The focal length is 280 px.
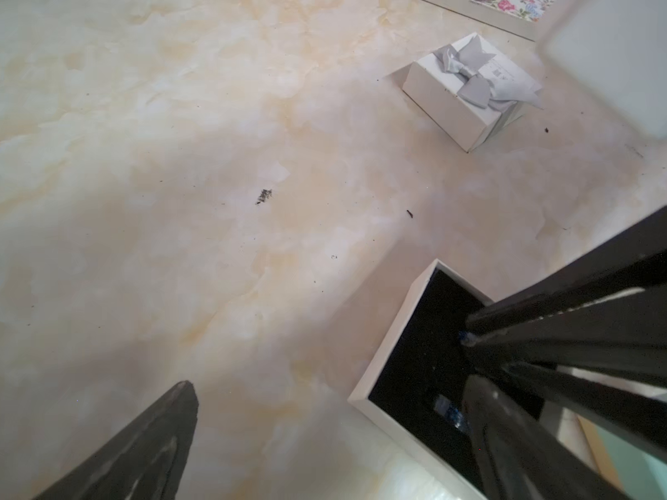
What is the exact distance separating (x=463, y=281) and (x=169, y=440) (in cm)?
13.2

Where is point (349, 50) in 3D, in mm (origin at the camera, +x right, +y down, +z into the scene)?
(14, -166, 243)

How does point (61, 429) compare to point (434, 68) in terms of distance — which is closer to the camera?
point (61, 429)

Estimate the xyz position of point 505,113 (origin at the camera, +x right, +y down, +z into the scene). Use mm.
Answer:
(126, -95, 205)

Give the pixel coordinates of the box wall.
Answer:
[392,339]

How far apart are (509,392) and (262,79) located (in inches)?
9.66

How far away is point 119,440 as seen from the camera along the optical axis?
6.9 centimetres

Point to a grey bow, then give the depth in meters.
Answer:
[465, 87], 0.204 meters

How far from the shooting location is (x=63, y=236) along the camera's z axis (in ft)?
0.507

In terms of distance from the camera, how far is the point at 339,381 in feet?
0.481

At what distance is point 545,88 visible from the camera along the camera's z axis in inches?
10.11

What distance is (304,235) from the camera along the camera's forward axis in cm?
17.3

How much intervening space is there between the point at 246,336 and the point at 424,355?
0.089 meters

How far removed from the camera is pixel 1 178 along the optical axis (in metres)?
0.162

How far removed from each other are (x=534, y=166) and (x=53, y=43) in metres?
0.382

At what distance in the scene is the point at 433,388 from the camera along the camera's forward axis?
12.3 centimetres

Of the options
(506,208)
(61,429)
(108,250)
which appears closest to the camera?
(61,429)

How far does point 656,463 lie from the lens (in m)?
0.125

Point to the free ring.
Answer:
[446, 408]

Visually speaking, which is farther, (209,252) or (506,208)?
(506,208)
